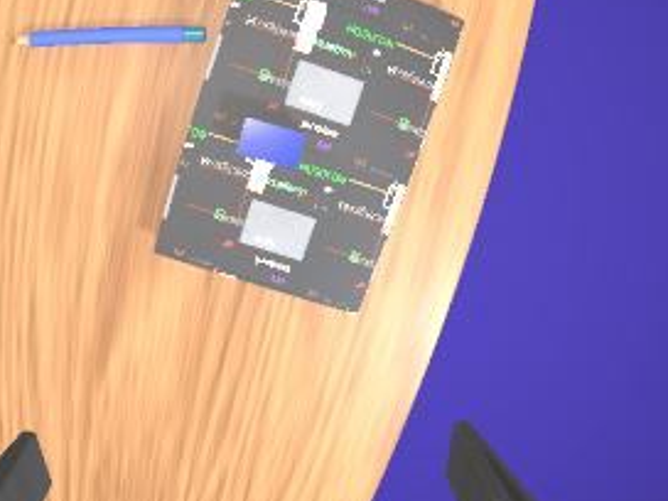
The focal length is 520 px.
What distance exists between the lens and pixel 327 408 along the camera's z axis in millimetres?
372

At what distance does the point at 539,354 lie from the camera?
1.165 meters

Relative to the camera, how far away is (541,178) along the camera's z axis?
1043 millimetres

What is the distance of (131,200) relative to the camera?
12.32 inches

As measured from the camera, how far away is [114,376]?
346mm

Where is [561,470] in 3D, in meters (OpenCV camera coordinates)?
(0.655, 0.621, 1.294)

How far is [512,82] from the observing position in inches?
12.68

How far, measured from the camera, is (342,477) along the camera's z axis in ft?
1.291

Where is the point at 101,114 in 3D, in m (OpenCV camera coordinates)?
(-0.145, -0.086, 0.295)

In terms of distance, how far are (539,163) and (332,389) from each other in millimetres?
844

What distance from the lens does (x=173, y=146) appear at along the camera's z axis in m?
0.307

